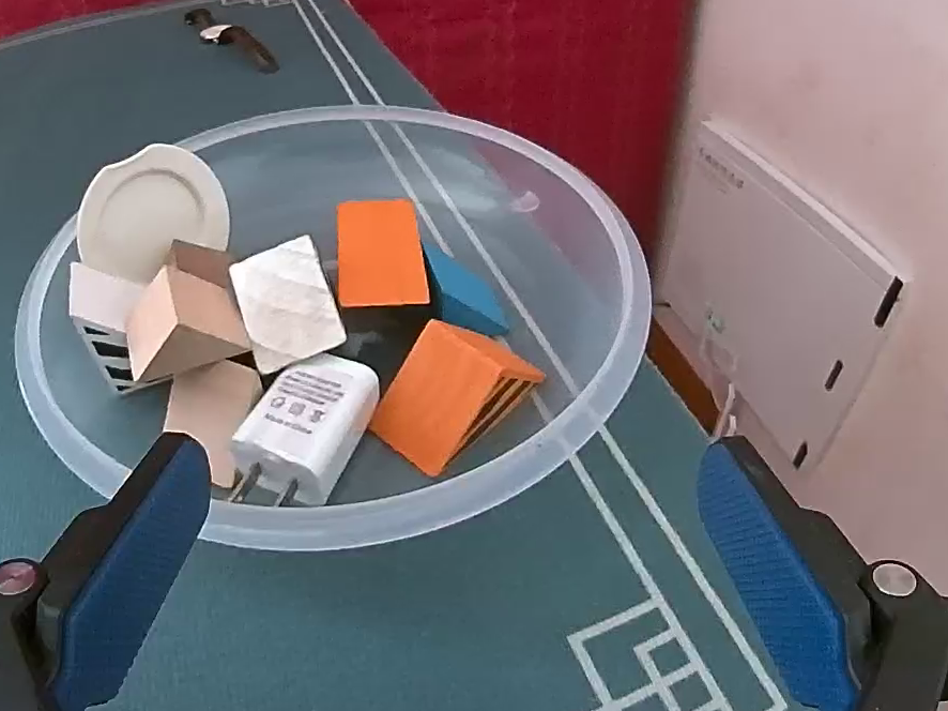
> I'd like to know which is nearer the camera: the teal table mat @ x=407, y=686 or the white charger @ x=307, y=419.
the teal table mat
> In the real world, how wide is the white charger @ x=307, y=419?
~0.032 metres
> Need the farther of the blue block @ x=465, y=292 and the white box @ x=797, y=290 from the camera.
the white box
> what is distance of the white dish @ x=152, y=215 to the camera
~0.241 metres
